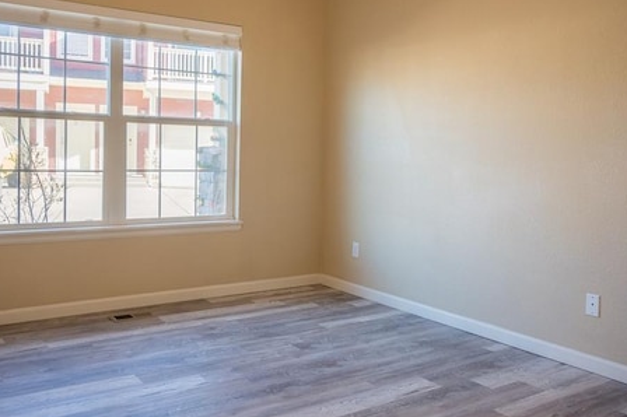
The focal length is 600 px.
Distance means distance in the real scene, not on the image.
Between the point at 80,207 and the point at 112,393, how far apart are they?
5.56 ft

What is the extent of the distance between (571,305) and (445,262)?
36.0 inches

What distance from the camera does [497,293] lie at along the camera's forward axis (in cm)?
374

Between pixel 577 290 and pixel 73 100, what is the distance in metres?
3.34

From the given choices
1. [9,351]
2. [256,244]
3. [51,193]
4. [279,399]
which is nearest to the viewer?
[279,399]

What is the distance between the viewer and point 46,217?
13.1 feet

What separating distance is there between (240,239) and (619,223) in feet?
8.93

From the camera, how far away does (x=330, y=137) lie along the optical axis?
5.04 m

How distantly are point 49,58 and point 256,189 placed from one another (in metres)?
1.78

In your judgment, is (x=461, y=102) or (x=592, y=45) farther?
(x=461, y=102)

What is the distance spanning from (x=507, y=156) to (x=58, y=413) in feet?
9.01

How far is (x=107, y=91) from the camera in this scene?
13.5 ft

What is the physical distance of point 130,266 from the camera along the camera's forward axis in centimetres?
428

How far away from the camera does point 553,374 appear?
3.21m

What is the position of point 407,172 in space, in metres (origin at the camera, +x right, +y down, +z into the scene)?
(0.68, -0.26, 4.33)

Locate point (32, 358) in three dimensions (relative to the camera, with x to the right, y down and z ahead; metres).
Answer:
(-1.49, 0.80, 3.23)

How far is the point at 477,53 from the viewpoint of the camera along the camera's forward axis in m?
3.77

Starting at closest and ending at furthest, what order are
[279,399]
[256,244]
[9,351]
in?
1. [279,399]
2. [9,351]
3. [256,244]

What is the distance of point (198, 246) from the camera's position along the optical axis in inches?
180

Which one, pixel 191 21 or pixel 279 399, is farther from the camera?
pixel 191 21

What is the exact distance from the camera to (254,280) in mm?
4852

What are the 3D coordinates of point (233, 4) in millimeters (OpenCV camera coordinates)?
(-615, -1556, 4520)

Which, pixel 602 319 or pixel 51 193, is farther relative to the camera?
pixel 51 193
